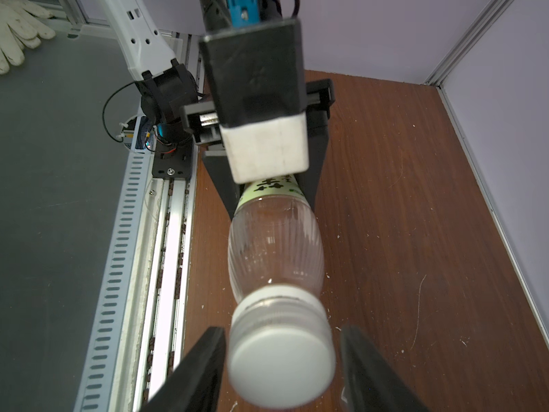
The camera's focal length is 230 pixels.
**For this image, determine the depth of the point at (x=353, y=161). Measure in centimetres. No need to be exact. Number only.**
58

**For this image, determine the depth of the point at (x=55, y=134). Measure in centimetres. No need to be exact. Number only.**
44

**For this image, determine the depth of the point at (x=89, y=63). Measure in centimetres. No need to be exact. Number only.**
53

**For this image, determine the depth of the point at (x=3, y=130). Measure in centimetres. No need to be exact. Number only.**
43

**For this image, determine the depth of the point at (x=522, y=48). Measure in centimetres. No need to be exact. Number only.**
53

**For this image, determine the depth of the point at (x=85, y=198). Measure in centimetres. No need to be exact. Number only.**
41

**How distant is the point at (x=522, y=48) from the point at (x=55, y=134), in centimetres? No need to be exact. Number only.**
102

